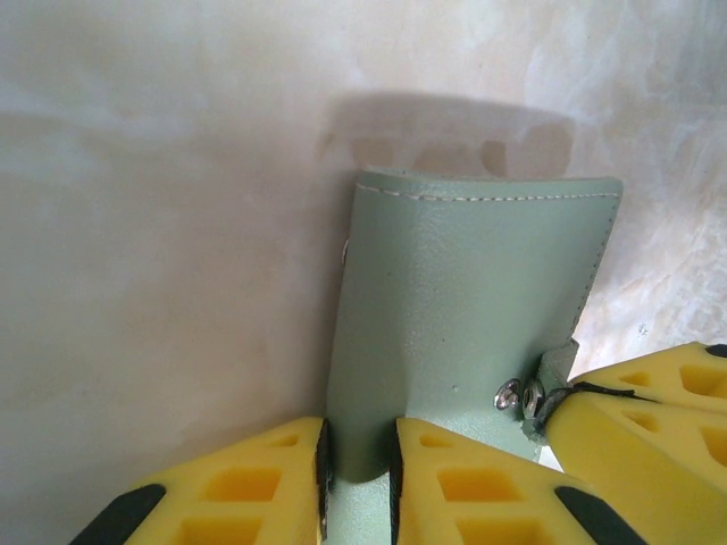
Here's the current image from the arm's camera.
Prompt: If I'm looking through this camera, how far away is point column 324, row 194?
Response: around 7.9cm

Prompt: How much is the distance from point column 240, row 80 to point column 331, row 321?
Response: around 4.8cm

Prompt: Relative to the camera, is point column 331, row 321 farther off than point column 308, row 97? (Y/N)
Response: Y

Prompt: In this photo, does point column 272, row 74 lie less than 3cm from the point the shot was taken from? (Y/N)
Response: N

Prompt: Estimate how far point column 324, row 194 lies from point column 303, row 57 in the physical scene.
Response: around 2.2cm

